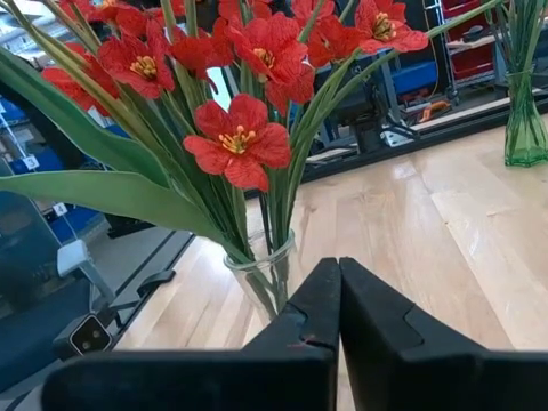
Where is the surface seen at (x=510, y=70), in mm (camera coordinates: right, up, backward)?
(318, 182, -467)

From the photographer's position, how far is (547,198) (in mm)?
399

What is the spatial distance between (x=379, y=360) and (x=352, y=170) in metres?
0.694

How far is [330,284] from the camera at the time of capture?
0.273 feet

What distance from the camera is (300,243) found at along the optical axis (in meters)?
0.525

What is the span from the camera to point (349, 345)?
0.084 m

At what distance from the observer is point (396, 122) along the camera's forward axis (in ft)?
2.662

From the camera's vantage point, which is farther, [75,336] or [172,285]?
[172,285]

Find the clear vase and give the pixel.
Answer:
(264, 274)

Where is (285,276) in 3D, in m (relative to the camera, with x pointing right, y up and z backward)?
(0.008, -0.042, -0.218)

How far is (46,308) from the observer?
4.984 ft

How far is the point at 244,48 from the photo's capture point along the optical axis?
0.461 feet

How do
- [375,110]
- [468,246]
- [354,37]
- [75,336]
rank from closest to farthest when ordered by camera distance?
[354,37] < [468,246] < [75,336] < [375,110]

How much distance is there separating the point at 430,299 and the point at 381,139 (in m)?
0.471

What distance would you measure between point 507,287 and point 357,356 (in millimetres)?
297

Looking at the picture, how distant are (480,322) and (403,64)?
3.694 m

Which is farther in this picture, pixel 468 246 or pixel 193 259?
pixel 193 259

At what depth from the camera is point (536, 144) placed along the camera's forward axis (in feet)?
1.552
